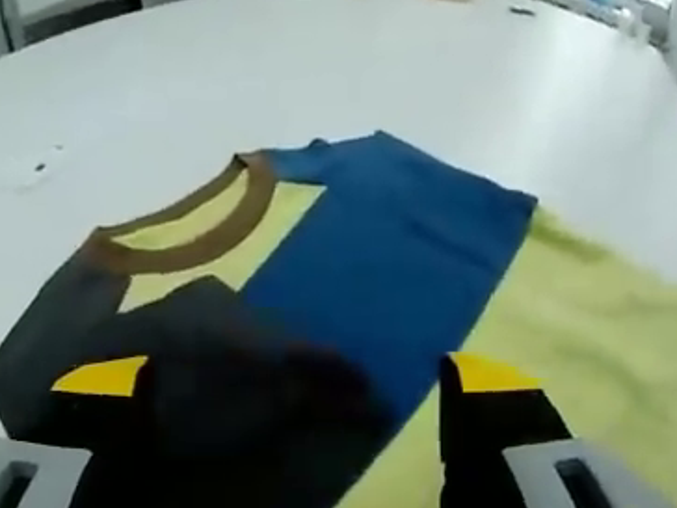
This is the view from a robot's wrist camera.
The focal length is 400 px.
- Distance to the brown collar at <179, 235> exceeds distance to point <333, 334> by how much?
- 1.4 in
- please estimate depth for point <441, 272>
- 8.8 in
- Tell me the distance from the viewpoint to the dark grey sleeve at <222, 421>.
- 5.9 in
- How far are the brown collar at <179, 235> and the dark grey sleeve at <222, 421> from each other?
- 4.8 in
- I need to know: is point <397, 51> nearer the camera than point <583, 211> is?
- no
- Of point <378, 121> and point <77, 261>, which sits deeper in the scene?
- point <378, 121>
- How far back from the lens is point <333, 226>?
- 9.6 in
